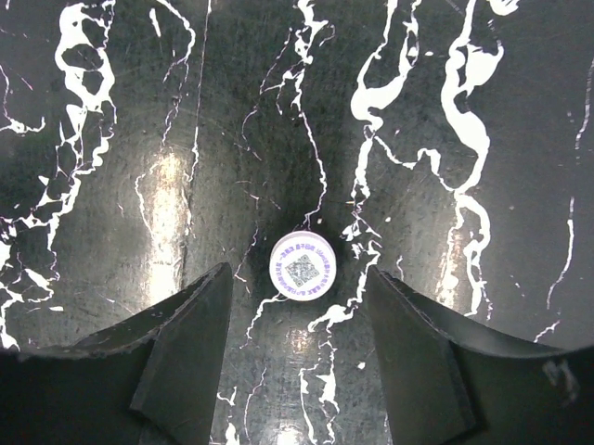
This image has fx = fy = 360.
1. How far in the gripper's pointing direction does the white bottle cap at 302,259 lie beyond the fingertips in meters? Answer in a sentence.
That'd be 0.010 meters.
